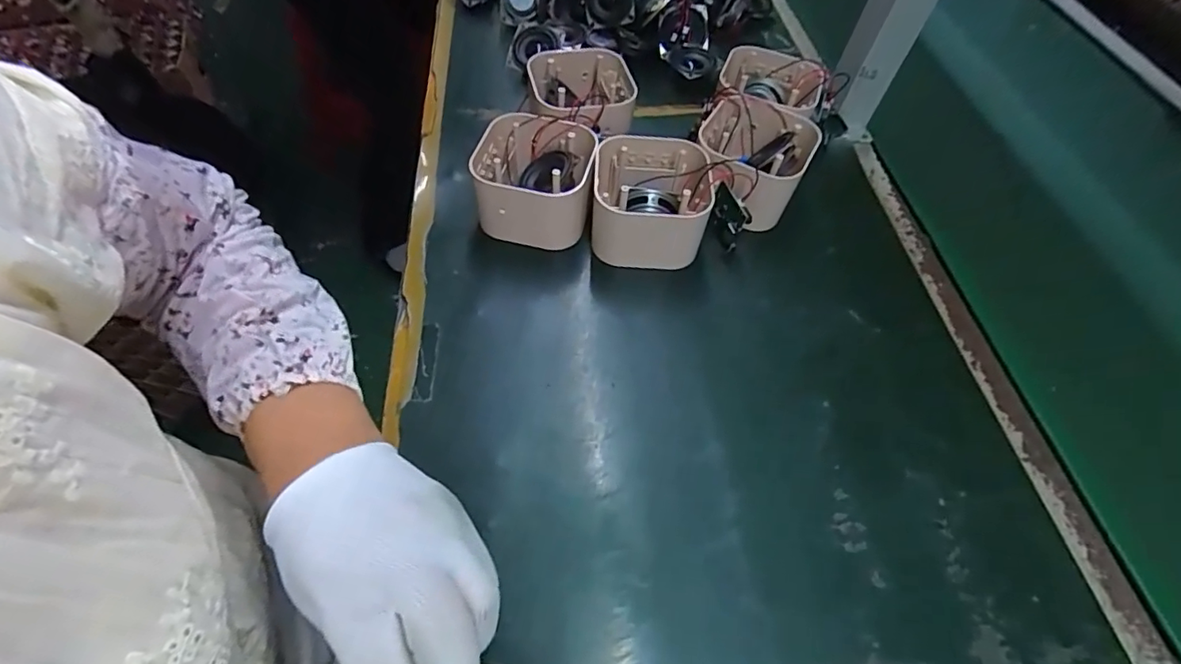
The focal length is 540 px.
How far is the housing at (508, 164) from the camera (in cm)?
43.8
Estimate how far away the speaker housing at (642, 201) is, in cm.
43.1
